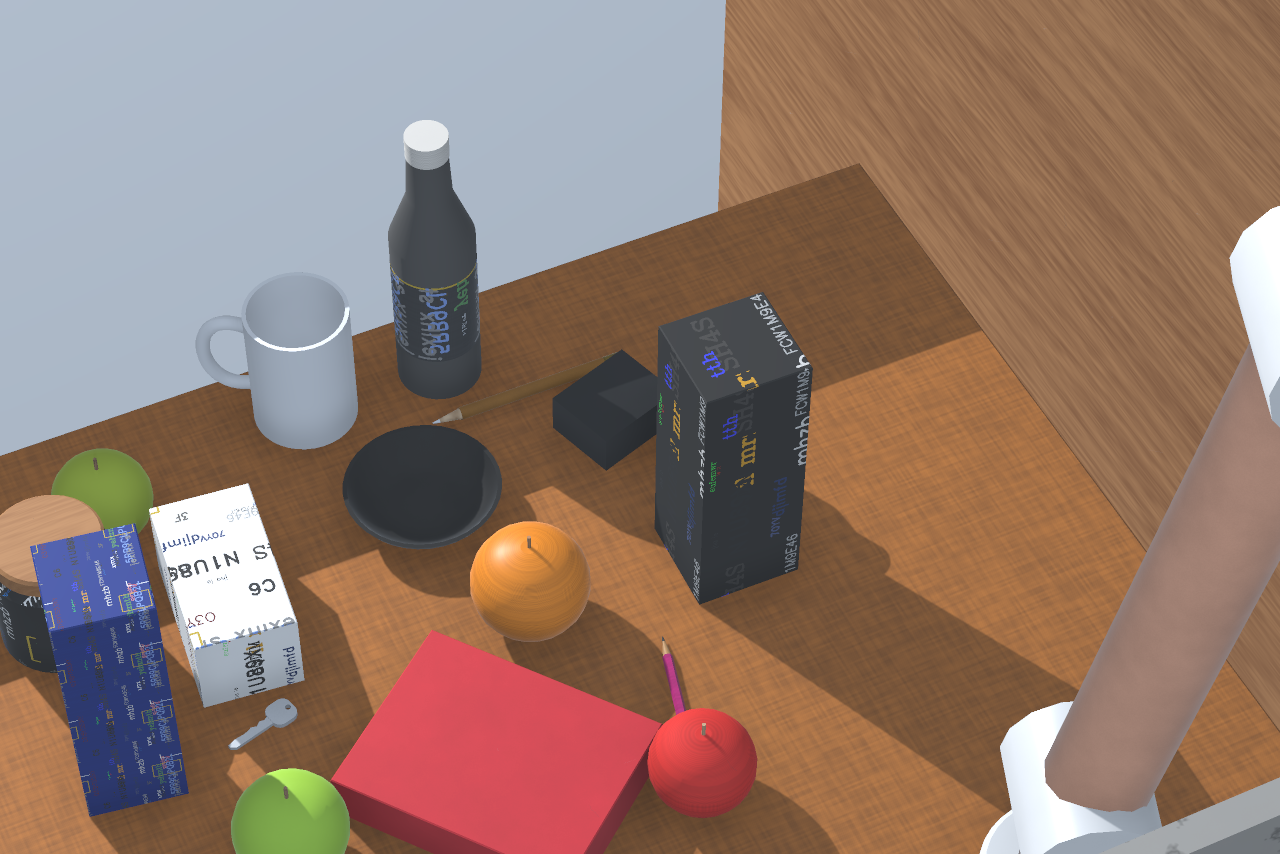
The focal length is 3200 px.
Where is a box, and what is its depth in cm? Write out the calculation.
Location: (227, 595)
Edges: (196, 497), (259, 692)
Size in the image = sqrt((259 - 196)**2 + (692 - 497)**2) = 205 px
Actual size ~ 13.8 cm
Depth = focal length * actual size / size in the image = 3200 * 13.8 / 205 = 215.4 cm
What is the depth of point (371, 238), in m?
2.618
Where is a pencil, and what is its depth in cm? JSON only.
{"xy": [672, 679], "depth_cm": 210.6}
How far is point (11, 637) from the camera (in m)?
2.093
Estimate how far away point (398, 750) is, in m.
2.032
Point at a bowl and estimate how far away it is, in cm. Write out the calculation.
Location: (422, 486)
Edges: (343, 487), (501, 487)
Size in the image = 501 - 343 = 158 px
Actual size ~ 10.8 cm
Depth = focal length * actual size / size in the image = 3200 * 10.8 / 158 = 218.7 cm
